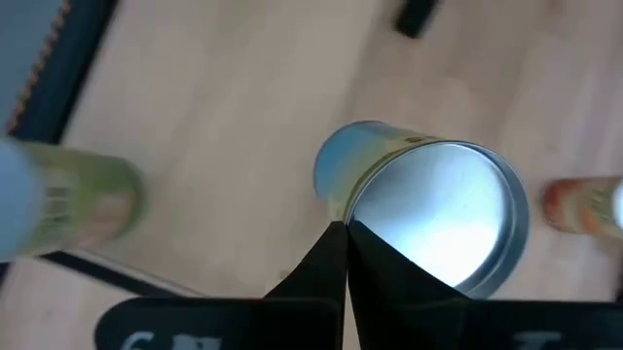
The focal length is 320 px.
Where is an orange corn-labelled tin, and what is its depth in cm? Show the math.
Position in the image: (582, 200)
Opposite edges: (582, 179), (582, 232)
Size in pixels = 232 - 179 = 53 px
Real size: about 5.8 cm
Distance from the camera = focal length * real size / size in pixels = 320 * 5.8 / 53 = 35.0 cm
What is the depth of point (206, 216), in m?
0.24
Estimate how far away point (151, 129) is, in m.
0.25
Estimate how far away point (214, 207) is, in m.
0.24
